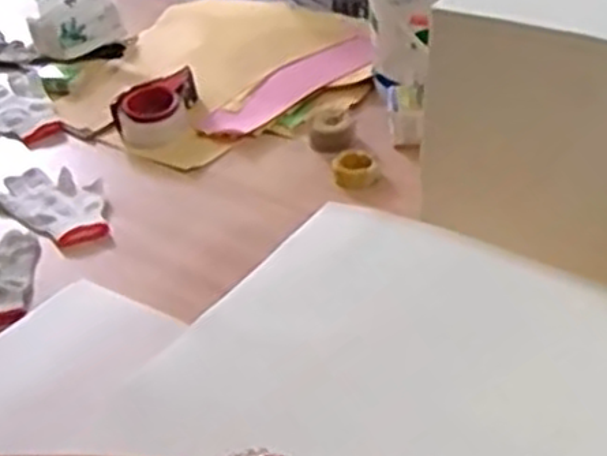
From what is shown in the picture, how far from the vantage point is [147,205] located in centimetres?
123.9

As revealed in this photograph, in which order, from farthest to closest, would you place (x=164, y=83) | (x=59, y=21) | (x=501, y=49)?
(x=59, y=21) > (x=164, y=83) > (x=501, y=49)

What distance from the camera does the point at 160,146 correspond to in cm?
133.6

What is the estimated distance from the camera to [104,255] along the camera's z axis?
115.4cm

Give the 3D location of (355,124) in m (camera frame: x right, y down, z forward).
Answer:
(0.078, -0.154, 1.350)

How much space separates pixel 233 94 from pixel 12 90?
0.352 metres

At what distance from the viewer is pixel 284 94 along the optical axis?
4.668 feet

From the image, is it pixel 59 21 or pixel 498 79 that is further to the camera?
pixel 59 21

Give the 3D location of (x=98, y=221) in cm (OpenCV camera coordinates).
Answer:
(-26.5, -0.8, 119.3)

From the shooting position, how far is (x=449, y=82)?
59.3 cm

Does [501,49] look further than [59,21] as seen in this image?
No

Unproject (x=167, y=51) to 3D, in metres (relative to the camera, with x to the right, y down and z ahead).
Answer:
(-0.225, -0.293, 1.520)

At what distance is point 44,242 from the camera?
1.163 metres

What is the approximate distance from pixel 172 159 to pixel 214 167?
0.063 m

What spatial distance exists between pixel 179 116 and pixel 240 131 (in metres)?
0.093

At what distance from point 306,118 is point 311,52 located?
0.198 meters

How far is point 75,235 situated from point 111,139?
0.233m

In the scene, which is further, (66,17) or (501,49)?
(66,17)

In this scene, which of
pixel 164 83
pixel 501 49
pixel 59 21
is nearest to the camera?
pixel 501 49

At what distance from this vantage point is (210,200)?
1256 mm

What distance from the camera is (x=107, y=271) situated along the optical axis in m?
1.134

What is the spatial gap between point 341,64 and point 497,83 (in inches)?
35.49

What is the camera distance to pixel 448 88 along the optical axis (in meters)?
0.596
